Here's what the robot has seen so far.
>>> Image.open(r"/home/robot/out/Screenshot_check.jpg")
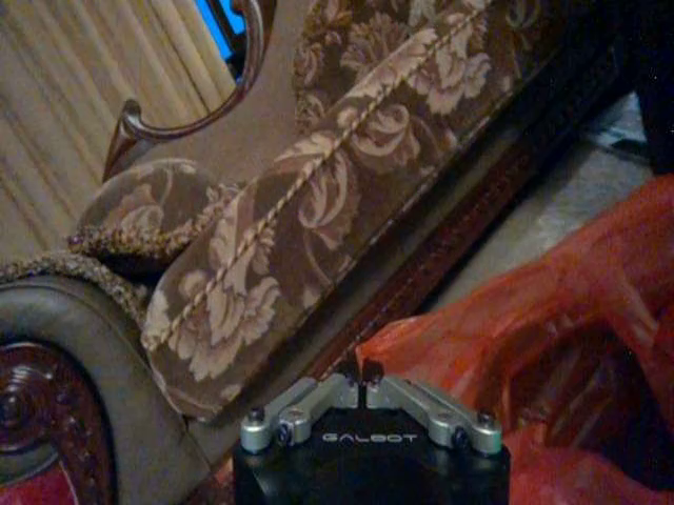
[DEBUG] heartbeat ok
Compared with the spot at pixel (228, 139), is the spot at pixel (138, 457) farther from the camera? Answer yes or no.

no

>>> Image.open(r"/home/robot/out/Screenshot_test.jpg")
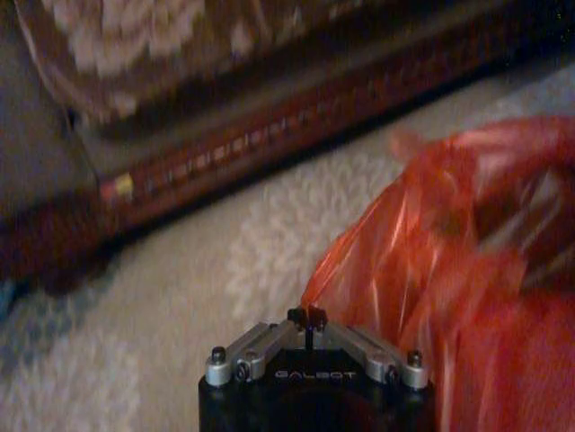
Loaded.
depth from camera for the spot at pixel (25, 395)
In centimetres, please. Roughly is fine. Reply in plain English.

Maybe 49 cm.

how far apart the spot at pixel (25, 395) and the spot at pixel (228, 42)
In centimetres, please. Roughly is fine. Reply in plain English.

Roughly 55 cm.

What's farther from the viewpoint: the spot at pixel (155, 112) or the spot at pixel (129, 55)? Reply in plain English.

That would be the spot at pixel (155, 112).

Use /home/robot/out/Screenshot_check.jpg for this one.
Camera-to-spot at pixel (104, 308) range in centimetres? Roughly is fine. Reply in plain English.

The depth is 62 cm.

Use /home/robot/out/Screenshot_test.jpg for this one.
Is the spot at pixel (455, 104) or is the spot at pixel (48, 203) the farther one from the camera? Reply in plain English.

My answer is the spot at pixel (455, 104).

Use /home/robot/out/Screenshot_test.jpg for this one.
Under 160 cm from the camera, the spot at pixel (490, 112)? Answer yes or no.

yes

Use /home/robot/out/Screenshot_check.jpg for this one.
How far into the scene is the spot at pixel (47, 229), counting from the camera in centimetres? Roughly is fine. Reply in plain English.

Its depth is about 176 cm.

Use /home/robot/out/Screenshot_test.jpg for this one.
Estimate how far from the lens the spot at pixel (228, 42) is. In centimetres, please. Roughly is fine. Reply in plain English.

The spot at pixel (228, 42) sits about 45 cm away.

